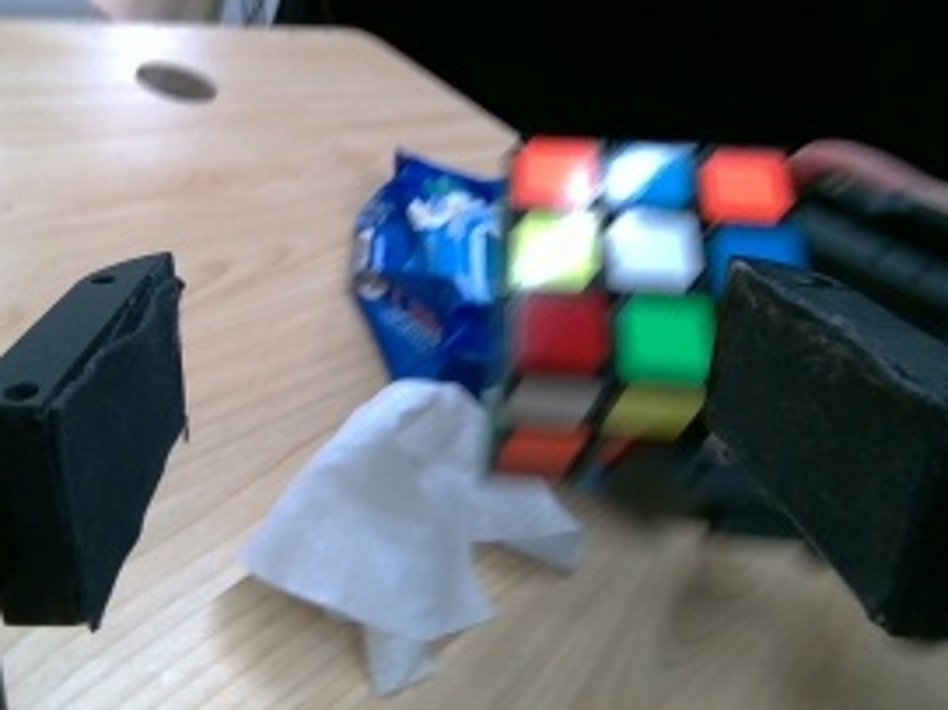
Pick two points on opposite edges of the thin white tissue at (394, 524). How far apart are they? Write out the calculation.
Actual size ~ 7.0 cm
Opposite edges: (327, 444), (475, 621)
Size in pixels = sqrt((475 - 327)**2 + (621 - 444)**2) = 231 px
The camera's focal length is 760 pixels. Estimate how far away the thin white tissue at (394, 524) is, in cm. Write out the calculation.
Depth = focal length * actual size / size in pixels = 760 * 7.0 / 231 = 23.0 cm
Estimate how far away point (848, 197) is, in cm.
19.4
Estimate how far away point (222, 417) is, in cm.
26.2
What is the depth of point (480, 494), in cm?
25.1
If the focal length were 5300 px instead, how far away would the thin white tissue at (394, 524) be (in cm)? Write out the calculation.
Depth = focal length * actual size / size in pixels = 5300 * 7.0 / 231 = 160.6 cm
